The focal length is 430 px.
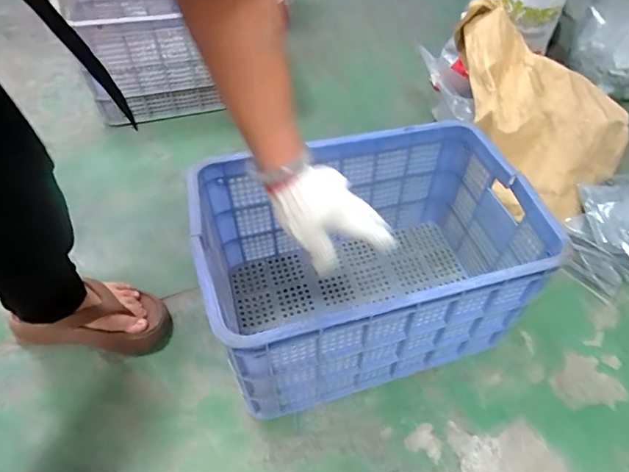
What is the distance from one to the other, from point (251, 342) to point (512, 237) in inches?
19.23

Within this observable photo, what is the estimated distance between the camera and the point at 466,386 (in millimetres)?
765

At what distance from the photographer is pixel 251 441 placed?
0.707 metres

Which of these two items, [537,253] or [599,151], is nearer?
[537,253]

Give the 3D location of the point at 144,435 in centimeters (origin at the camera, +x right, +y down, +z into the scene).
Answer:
(-27.4, 32.6, 72.6)

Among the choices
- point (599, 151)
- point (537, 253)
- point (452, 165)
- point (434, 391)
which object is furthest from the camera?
point (599, 151)

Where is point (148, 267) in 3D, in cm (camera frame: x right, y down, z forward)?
(-33.4, 6.6, 91.6)

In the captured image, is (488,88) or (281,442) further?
(488,88)

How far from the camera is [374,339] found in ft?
2.081

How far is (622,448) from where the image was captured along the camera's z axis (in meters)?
0.687

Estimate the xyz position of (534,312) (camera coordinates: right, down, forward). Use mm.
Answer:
(446, 156, 834)

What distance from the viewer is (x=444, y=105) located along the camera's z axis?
1090 millimetres

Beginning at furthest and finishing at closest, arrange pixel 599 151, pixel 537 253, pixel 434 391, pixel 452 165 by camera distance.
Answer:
pixel 599 151
pixel 452 165
pixel 434 391
pixel 537 253

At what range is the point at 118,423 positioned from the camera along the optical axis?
0.740 metres

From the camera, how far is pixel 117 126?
122.1 centimetres

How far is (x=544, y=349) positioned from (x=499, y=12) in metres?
0.791

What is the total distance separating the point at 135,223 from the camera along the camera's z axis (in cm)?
100.7

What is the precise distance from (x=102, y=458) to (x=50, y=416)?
120 mm

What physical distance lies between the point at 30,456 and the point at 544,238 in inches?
34.15

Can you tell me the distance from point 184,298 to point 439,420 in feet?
1.739

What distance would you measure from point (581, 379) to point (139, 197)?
40.56 inches

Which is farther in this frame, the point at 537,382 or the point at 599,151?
the point at 599,151

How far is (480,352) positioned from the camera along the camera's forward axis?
80.2cm
